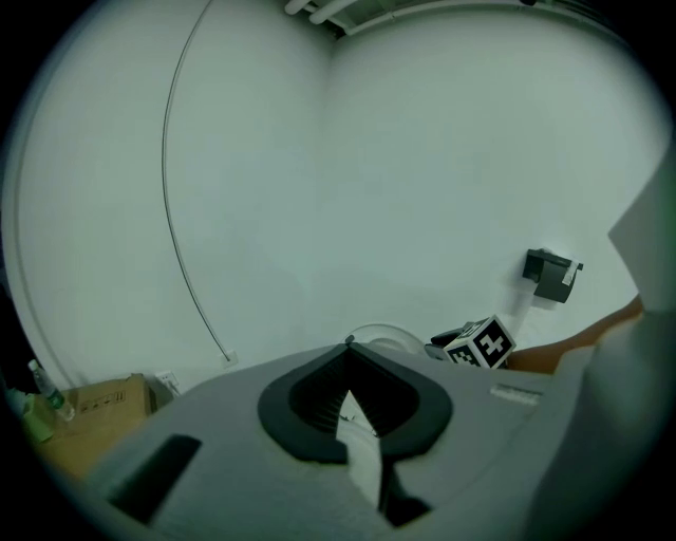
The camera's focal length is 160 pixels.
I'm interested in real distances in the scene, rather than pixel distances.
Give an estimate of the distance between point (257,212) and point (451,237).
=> 77.8 centimetres
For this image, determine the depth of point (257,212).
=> 63.2 centimetres
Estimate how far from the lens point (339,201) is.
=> 75.2 centimetres
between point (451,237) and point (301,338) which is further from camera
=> point (301,338)
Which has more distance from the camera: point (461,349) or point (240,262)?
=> point (240,262)
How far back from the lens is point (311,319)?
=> 102.0 centimetres
